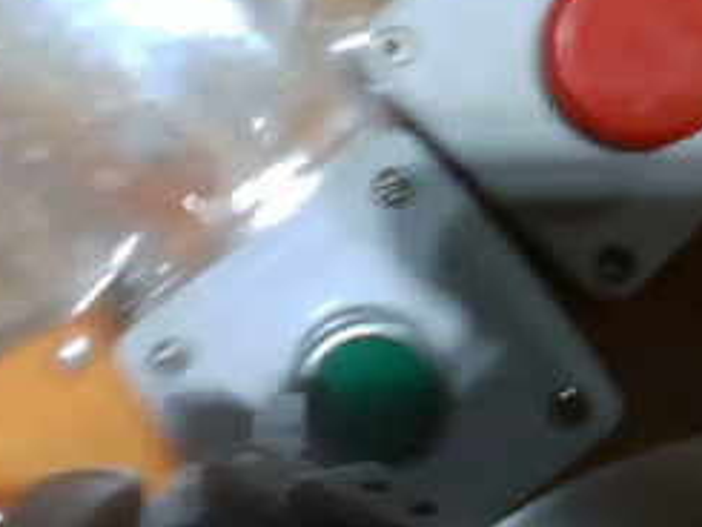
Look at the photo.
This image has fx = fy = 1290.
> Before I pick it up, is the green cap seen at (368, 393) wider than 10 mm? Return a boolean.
True
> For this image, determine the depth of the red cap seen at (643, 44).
It's 220 mm away.
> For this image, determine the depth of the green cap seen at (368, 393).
I'd say 230 mm.
